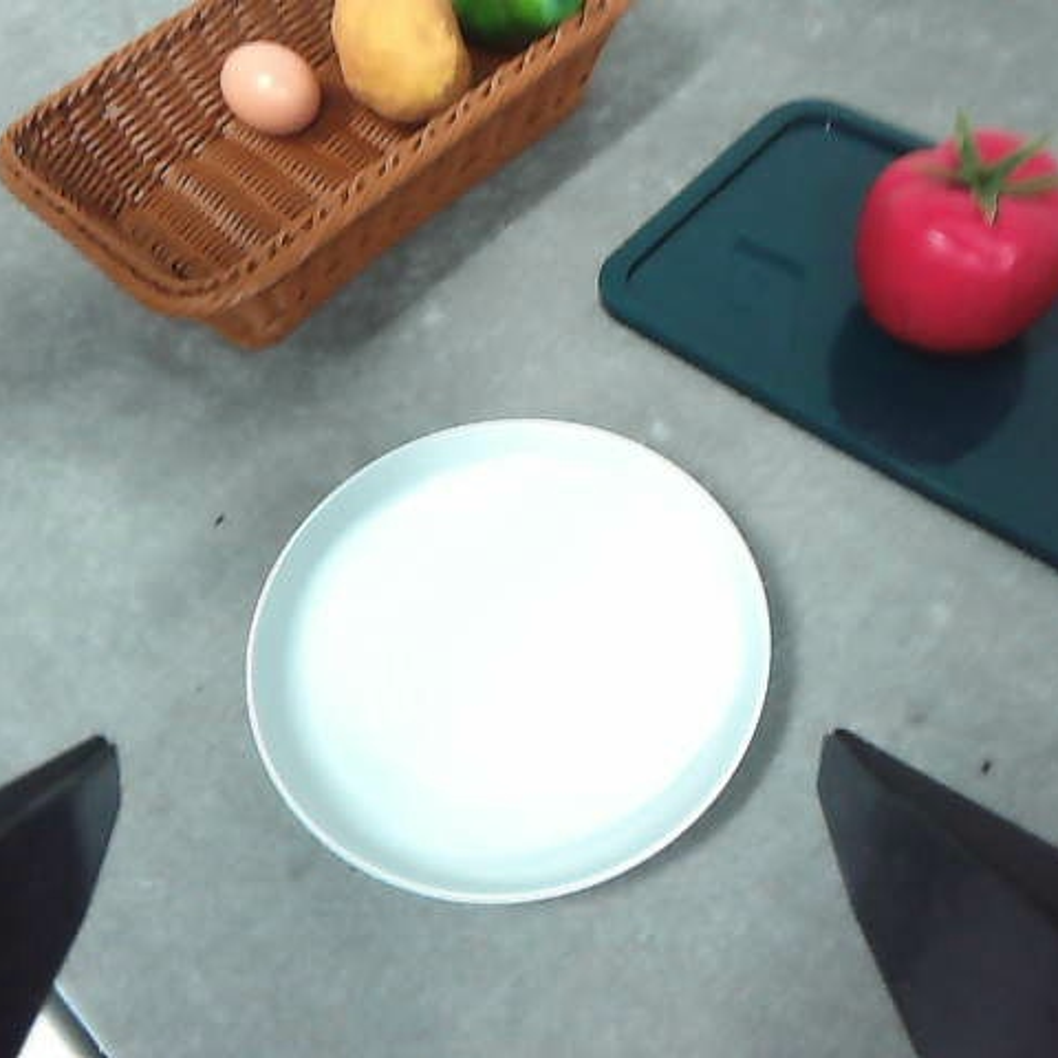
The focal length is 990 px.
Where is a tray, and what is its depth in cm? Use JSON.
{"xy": [783, 309], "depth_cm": 42.5}
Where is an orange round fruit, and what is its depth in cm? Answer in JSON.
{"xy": [402, 49], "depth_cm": 46.0}
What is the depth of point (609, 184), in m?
0.487
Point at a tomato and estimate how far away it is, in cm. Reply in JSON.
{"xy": [964, 245], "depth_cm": 35.0}
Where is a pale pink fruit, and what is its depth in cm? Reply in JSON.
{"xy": [270, 91], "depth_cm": 50.6}
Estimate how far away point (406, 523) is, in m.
0.400
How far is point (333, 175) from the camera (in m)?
0.515
